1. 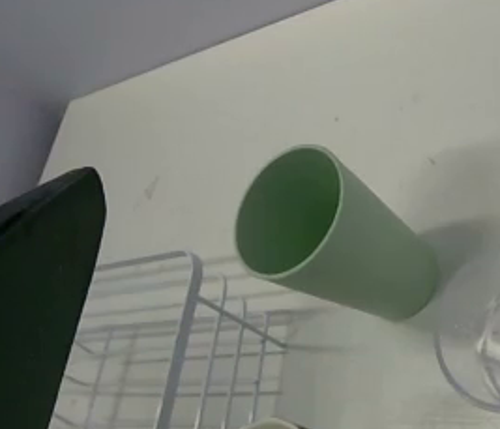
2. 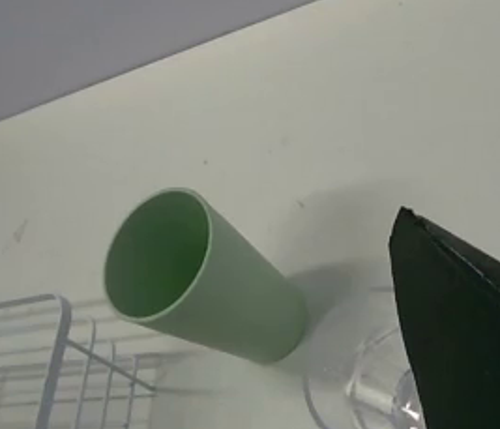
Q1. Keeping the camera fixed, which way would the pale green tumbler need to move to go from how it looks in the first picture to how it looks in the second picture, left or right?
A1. left

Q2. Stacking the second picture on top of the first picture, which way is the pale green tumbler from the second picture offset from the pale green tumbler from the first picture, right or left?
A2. left

